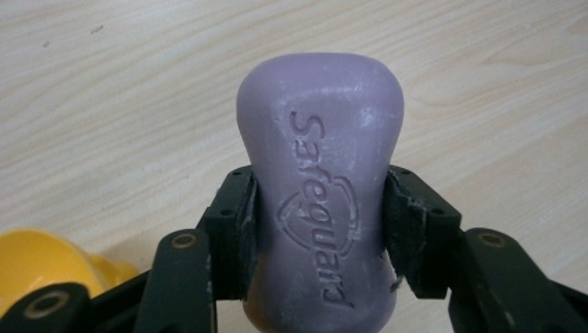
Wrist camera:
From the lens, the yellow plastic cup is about 13.2 centimetres away.
